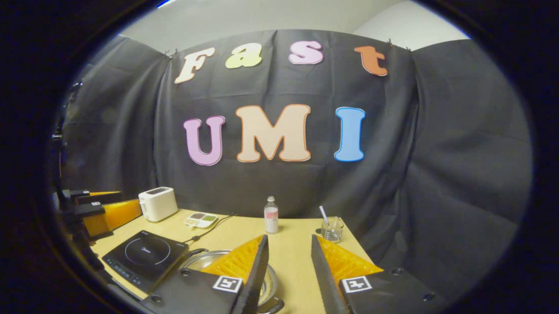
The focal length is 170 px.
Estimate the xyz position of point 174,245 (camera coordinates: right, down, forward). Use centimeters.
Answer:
(-41.1, 36.0, 42.4)

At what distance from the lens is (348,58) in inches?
29.29

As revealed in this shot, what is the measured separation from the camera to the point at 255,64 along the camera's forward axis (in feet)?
2.579

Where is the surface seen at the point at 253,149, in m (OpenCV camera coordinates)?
(-0.135, -0.044, 0.829)

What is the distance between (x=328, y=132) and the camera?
794 mm

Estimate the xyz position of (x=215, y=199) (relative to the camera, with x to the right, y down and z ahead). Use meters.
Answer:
(-0.378, 0.272, 0.873)

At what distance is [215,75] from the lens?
2.647 feet

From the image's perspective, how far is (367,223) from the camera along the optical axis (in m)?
0.780

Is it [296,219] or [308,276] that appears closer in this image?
[308,276]

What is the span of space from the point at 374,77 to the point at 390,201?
84.9 centimetres

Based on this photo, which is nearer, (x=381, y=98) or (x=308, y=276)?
(x=308, y=276)

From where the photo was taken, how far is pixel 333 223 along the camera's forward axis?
60.6 centimetres

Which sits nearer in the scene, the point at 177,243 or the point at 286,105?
the point at 177,243

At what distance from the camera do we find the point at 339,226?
1.854 ft

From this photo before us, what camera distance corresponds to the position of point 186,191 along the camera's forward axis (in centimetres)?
88.6

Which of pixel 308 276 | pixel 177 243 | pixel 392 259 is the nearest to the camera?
pixel 308 276

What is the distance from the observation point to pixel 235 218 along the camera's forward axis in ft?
2.663

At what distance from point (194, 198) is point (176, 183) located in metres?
0.167

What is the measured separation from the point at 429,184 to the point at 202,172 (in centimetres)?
124.1

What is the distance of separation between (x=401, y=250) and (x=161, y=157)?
1664 mm

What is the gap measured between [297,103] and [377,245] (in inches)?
43.07

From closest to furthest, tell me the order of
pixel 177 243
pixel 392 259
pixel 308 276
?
pixel 308 276, pixel 177 243, pixel 392 259

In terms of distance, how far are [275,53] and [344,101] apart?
52.6 cm
